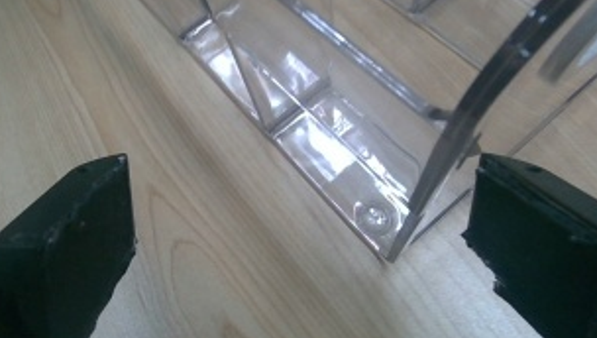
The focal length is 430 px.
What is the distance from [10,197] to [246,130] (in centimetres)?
12.6

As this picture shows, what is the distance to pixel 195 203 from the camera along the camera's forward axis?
0.195 m

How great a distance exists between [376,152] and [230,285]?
0.283 ft

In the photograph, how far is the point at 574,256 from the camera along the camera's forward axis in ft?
0.230

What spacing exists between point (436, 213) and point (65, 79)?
8.18 inches

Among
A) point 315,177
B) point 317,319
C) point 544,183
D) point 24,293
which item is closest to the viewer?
point 24,293

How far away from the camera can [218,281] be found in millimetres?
181

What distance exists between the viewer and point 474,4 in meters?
0.219

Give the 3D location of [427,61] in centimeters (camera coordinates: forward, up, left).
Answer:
(21.0, 5.2, -6.2)

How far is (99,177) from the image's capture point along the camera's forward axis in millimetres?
80

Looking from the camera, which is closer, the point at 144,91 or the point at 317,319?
the point at 317,319

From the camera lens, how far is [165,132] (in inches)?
8.31

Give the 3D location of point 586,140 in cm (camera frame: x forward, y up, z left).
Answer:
(18.7, 1.2, -12.0)

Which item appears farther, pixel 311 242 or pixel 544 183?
pixel 311 242

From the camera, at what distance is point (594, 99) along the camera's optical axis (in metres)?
0.194

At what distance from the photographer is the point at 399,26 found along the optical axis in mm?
220

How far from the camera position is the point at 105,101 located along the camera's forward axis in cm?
22.3

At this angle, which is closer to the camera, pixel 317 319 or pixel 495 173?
pixel 495 173

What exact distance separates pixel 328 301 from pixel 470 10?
158 mm

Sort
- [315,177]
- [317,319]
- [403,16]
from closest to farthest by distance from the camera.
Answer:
[317,319] < [315,177] < [403,16]

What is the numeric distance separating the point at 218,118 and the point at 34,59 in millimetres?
128

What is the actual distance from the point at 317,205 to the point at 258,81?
73 millimetres

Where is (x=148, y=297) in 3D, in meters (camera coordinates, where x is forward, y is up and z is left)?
(0.181, -0.055, 0.065)
